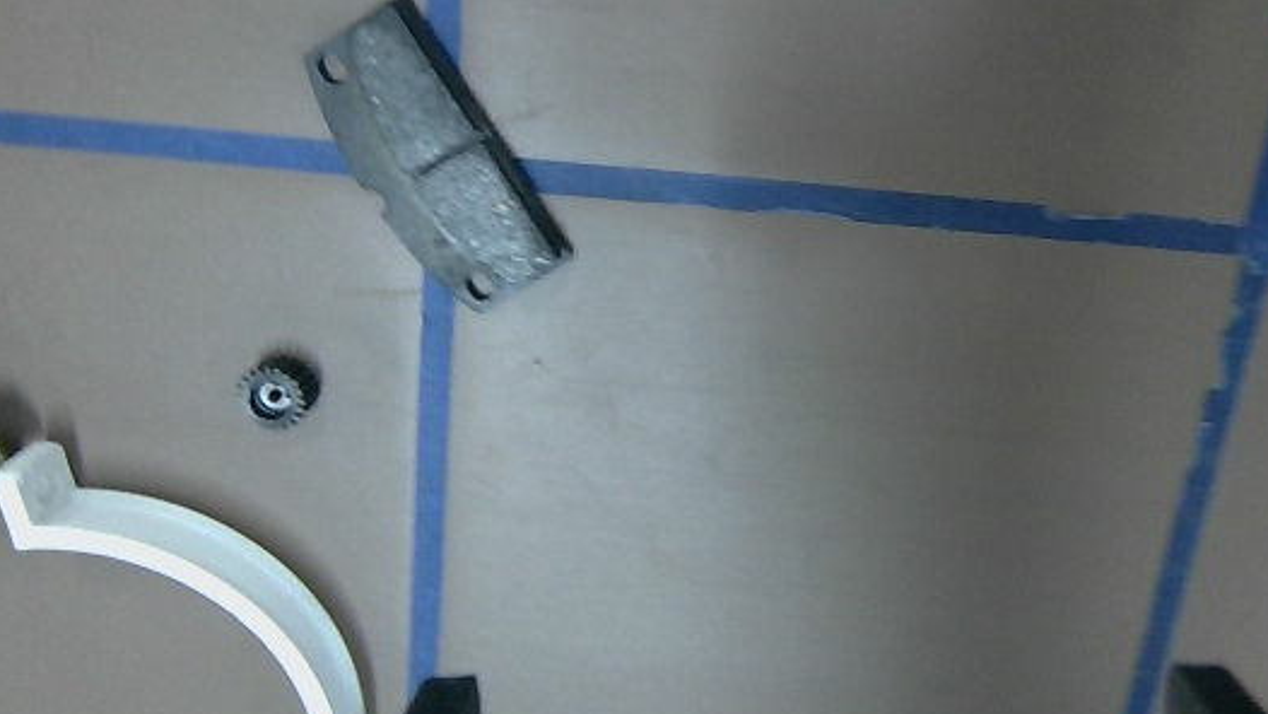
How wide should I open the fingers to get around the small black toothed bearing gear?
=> 2.2 cm
